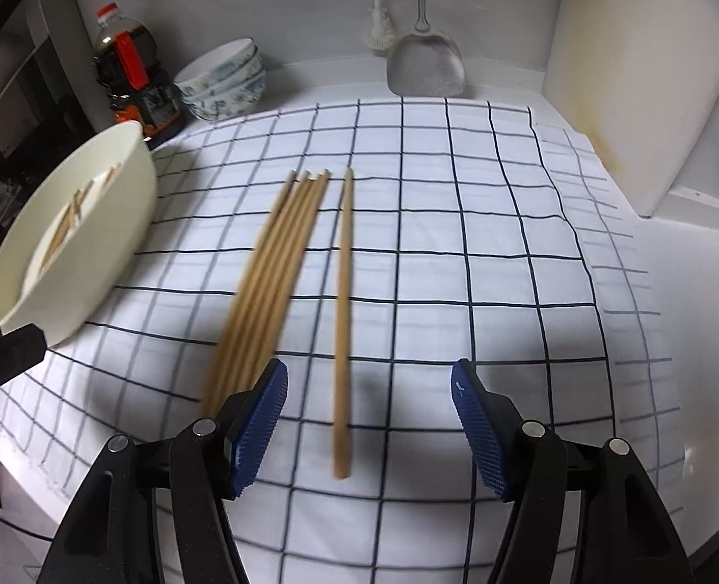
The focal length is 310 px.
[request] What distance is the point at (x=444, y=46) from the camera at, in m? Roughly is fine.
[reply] Approx. 0.27 m
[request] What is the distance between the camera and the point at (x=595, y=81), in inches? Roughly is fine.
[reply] Approx. 9 in
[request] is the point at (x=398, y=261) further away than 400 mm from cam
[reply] No
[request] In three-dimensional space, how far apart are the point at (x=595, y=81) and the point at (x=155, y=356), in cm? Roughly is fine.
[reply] Approx. 51 cm
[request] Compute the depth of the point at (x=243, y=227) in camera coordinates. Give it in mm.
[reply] Approx. 242 mm
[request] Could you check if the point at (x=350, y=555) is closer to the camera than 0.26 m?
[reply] Yes
